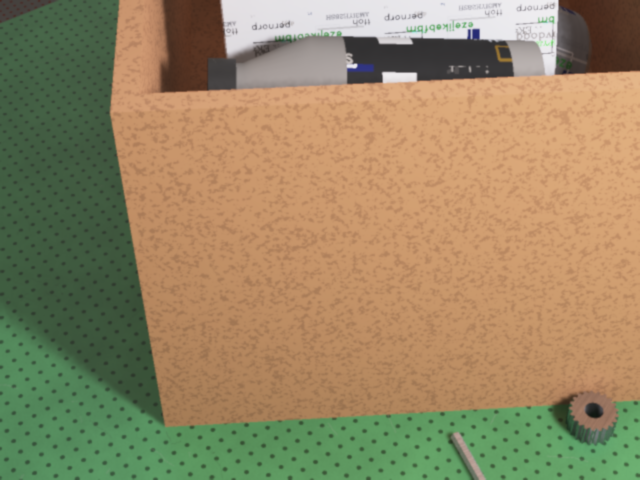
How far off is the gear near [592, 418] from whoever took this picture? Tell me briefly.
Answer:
24.5 inches.
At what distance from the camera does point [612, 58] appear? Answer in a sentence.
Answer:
The depth is 30.8 inches.
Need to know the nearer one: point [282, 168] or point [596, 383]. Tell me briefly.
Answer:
Should be point [282, 168].
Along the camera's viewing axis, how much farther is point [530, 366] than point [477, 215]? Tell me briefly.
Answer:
Just about 3.4 inches.
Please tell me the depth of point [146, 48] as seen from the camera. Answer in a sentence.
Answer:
The depth is 20.7 inches.
